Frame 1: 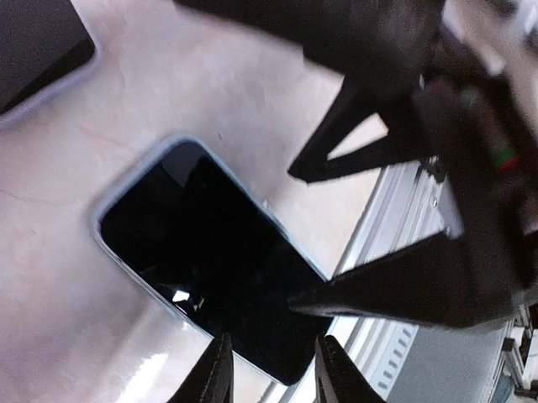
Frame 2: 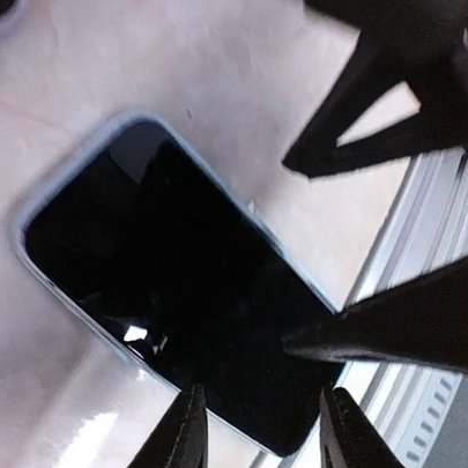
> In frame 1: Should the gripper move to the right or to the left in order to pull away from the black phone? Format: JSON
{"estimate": "right"}
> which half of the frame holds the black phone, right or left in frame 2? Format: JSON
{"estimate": "left"}
